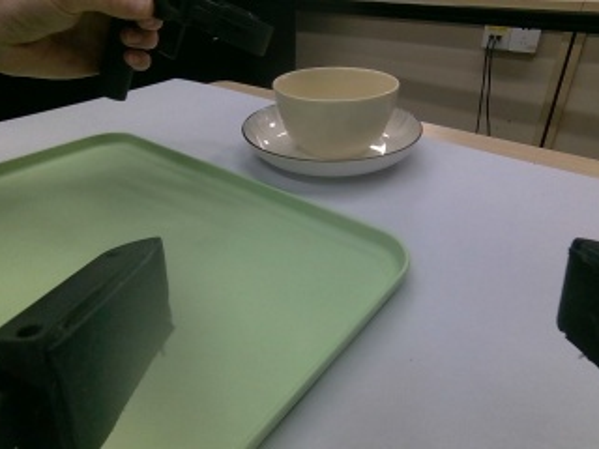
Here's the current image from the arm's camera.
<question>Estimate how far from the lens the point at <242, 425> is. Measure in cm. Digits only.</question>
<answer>17.8</answer>
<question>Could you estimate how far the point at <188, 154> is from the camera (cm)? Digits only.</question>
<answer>43.6</answer>
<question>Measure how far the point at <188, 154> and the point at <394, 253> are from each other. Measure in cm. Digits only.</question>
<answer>26.5</answer>
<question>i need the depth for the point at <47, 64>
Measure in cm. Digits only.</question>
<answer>32.7</answer>
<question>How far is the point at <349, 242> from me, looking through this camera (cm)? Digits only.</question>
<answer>28.3</answer>
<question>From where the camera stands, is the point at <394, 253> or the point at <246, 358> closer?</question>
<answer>point at <246, 358></answer>
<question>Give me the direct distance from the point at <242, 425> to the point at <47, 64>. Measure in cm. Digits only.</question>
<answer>31.0</answer>
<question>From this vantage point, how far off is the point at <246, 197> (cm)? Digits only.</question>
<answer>34.1</answer>
